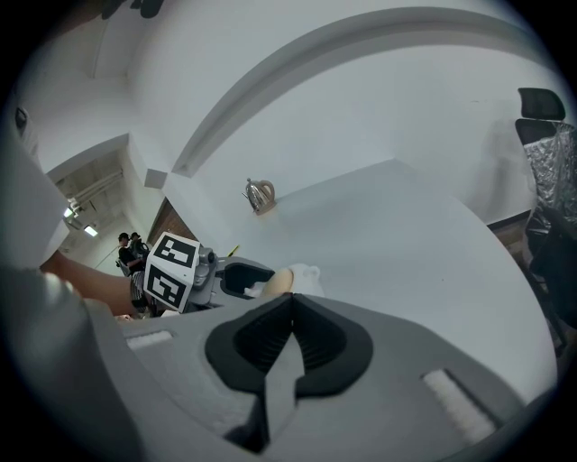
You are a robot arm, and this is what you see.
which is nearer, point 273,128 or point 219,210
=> point 273,128
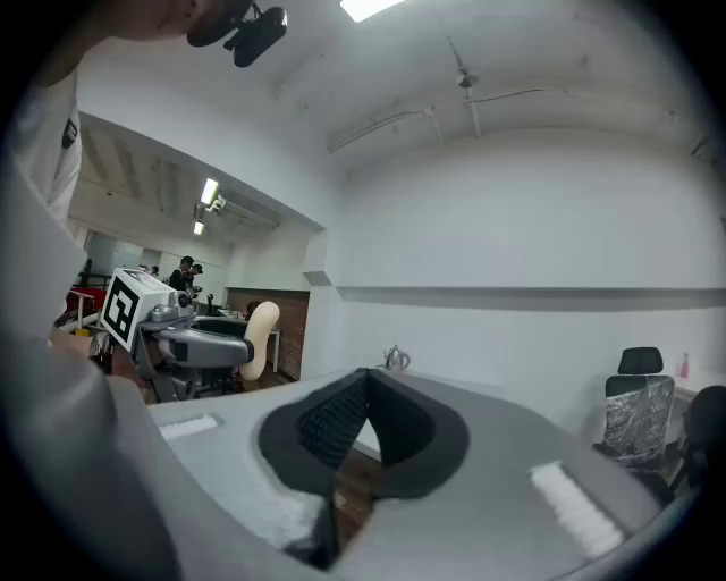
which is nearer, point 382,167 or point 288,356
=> point 382,167
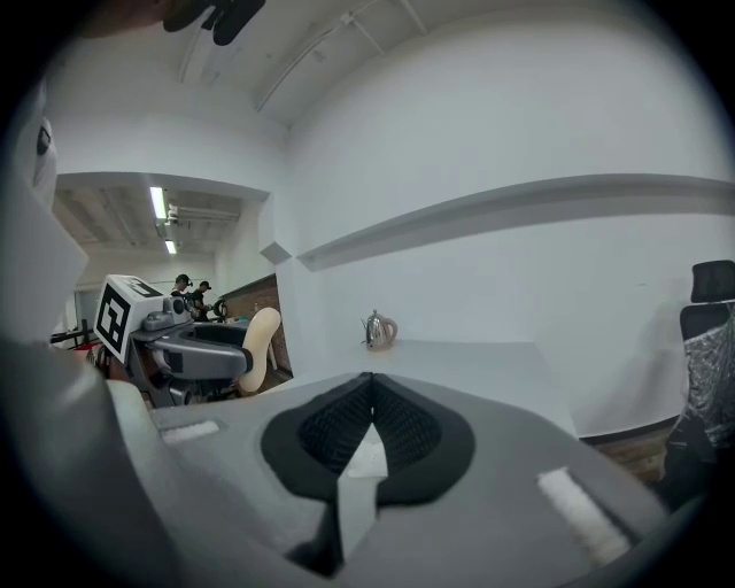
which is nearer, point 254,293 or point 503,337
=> point 503,337
